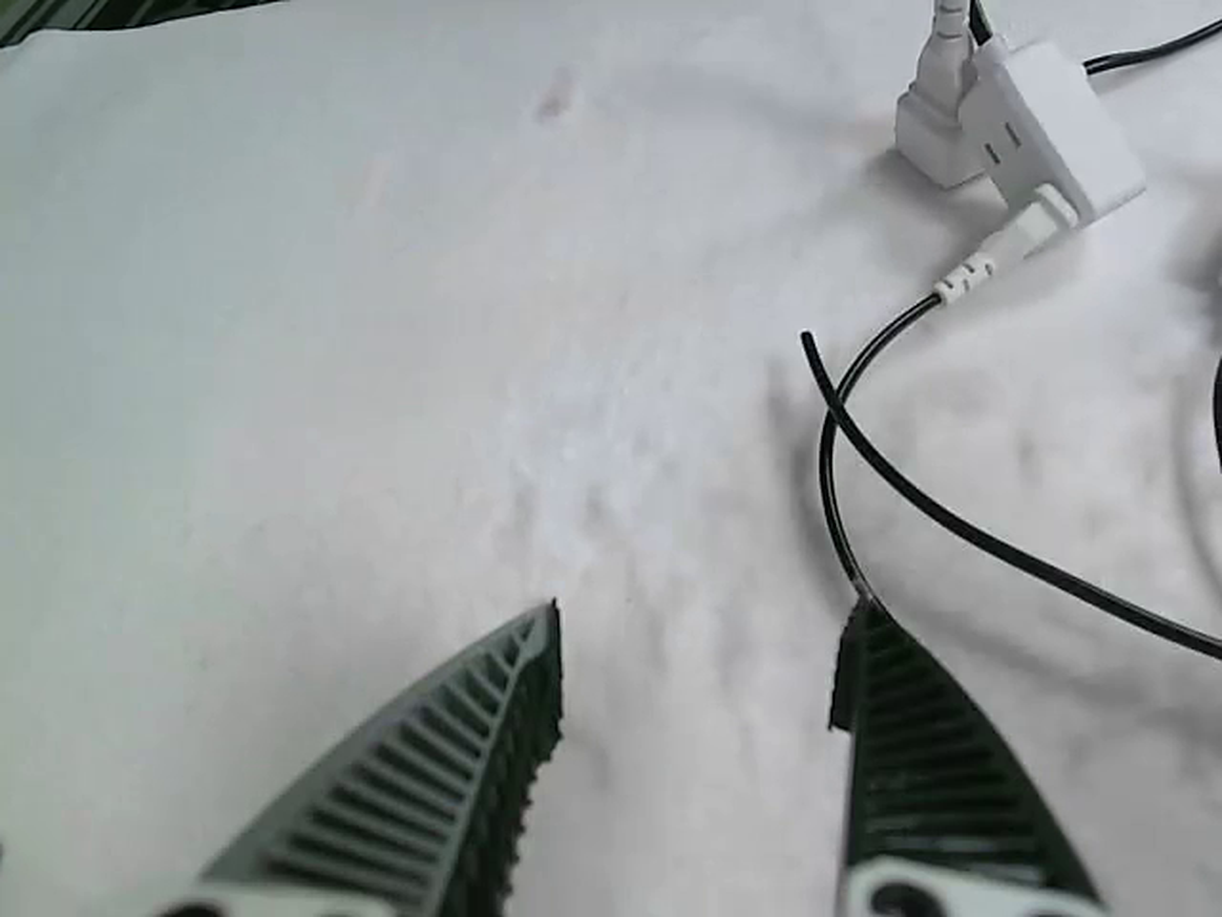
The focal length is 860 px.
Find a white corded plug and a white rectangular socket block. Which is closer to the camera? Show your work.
White corded plug: pixel (930, 142), depth ≈ 26.1 cm
White rectangular socket block: pixel (1037, 125), depth ≈ 22.3 cm
Depths: 22.3 < 26.1
Closer: white rectangular socket block
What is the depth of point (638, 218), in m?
0.295
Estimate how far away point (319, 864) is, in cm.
8.0
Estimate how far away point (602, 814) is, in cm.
18.9
